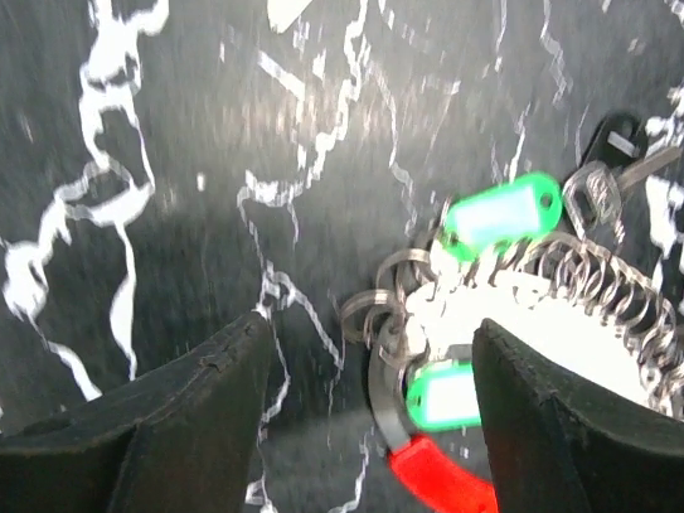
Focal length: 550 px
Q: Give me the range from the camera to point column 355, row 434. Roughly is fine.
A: ~19 centimetres.
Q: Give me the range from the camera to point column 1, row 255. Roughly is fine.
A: ~16 centimetres.
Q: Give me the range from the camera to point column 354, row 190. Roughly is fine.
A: ~18 centimetres.
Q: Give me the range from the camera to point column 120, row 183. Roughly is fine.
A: ~17 centimetres.
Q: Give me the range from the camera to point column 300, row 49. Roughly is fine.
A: ~17 centimetres.
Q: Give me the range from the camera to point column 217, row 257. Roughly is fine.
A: ~17 centimetres.
